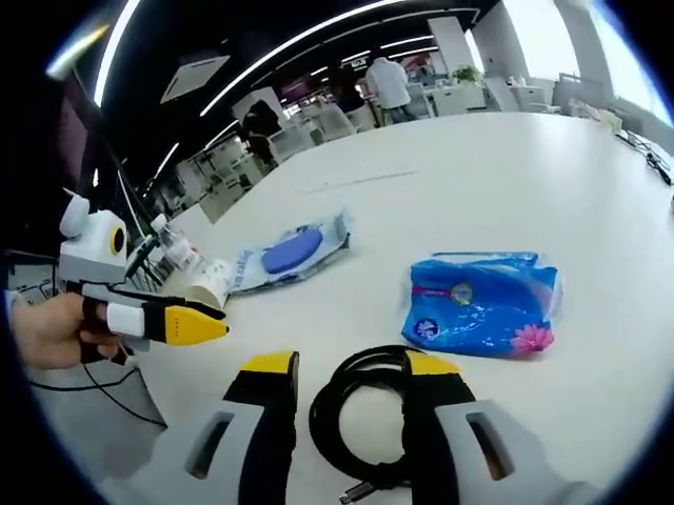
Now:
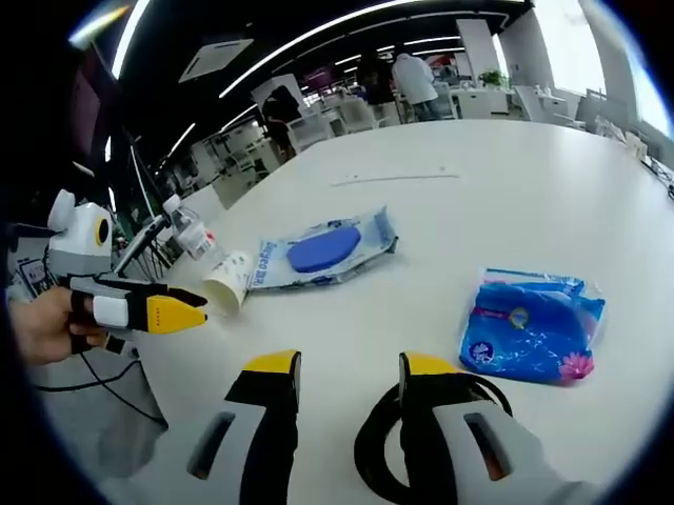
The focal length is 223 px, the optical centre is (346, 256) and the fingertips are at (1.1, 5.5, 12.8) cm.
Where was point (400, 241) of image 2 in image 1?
[352, 237]
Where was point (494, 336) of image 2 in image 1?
[438, 313]
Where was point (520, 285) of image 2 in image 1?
[464, 263]
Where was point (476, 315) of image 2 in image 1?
[417, 294]
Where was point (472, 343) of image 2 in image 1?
[416, 321]
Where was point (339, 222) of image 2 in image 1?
[306, 227]
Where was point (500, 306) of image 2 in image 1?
[441, 284]
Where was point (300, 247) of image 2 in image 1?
[272, 252]
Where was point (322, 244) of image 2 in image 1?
[290, 247]
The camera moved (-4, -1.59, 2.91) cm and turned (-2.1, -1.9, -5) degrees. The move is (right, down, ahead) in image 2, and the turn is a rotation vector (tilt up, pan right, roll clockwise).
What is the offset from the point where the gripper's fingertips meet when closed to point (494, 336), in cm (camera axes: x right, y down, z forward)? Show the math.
Match in image 1: (438, 313)
Lens distortion: too large to triangulate
Estimated depth ≈ 14.2 cm
Right of the camera ≈ 11.9 cm
Down from the camera ≈ 6.5 cm
From the fingertips = (right, down, depth) - fingertips = (11.9, 6.5, 14.2) - (1.1, 5.5, 12.8) = (10.8, 1.0, 1.4) cm
Would the fingertips close on that exact spot? no
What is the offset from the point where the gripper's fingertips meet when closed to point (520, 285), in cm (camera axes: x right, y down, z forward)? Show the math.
Match in image 1: (464, 263)
Lens distortion: too large to triangulate
Estimated depth ≈ 13.5 cm
Right of the camera ≈ 13.7 cm
Down from the camera ≈ 2.3 cm
From the fingertips = (right, down, depth) - fingertips = (13.7, 2.3, 13.5) - (1.1, 5.5, 12.8) = (12.6, -3.2, 0.7) cm
Would the fingertips close on that exact spot? no
